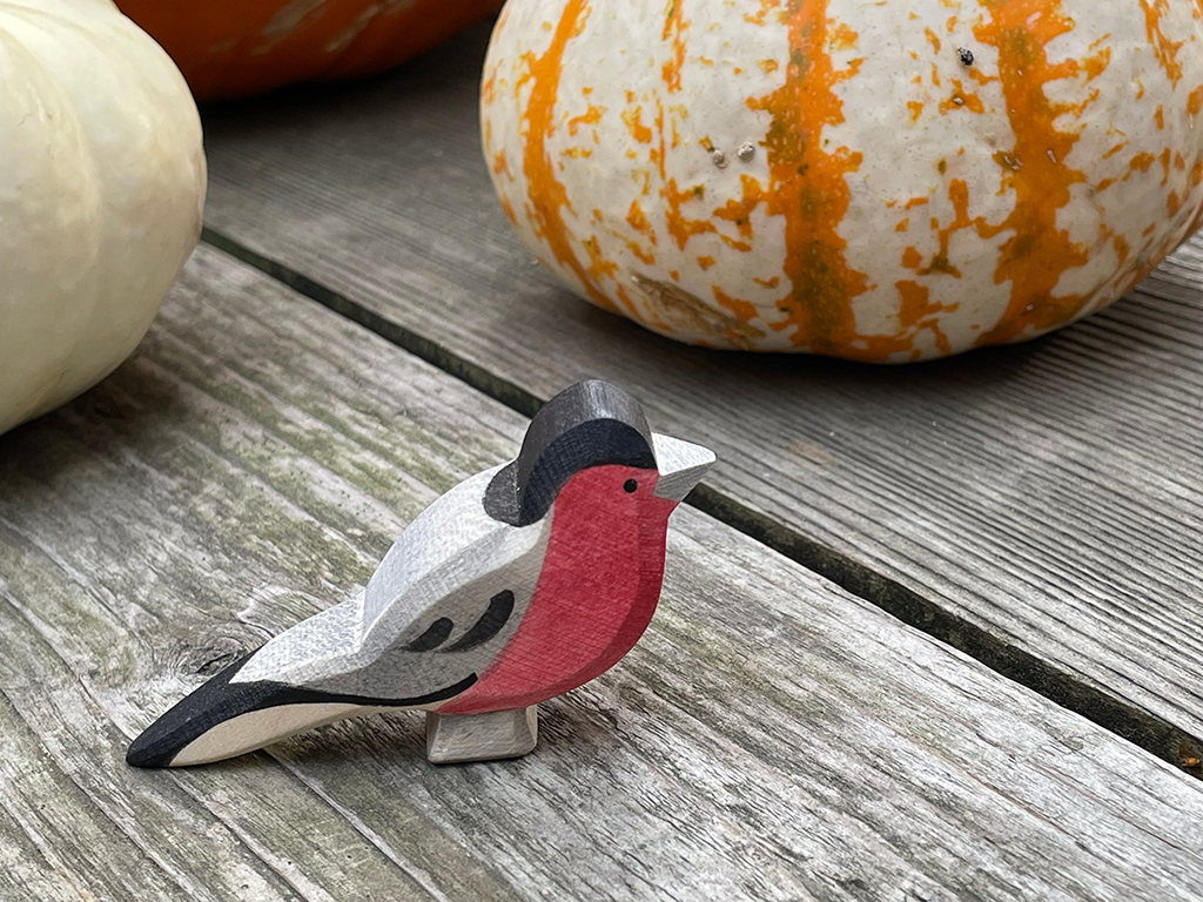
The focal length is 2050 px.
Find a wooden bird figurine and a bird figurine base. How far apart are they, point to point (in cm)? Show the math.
Wooden bird figurine: at (472, 598), depth ~ 30.9 cm
Bird figurine base: at (482, 735), depth ~ 33.6 cm
Offset across the image ~ 2.4 cm
Depth offset = 33.6 - 30.9 = 2.7 cm
Total distance = sqrt(offset across the image**2 + depth offset**2) = sqrt(2.4**2 + 2.7**2) = 3.6 cm
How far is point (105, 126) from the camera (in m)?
0.410
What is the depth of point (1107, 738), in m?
0.347
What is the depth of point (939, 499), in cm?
42.1
